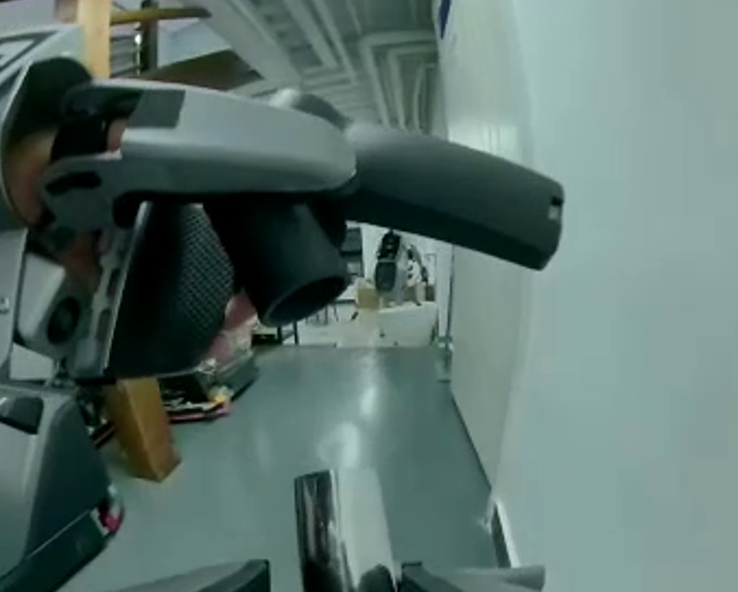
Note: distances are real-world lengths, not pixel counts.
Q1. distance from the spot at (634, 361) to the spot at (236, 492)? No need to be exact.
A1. 118 cm

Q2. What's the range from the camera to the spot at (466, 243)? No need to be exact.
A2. 17 cm

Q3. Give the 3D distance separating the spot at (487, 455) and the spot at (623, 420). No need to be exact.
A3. 78 cm

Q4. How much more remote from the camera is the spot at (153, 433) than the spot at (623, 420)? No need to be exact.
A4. 65 cm

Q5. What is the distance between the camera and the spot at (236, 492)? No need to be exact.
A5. 96 cm

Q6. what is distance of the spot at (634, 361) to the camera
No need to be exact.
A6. 34 cm

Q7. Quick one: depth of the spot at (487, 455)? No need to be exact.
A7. 102 cm

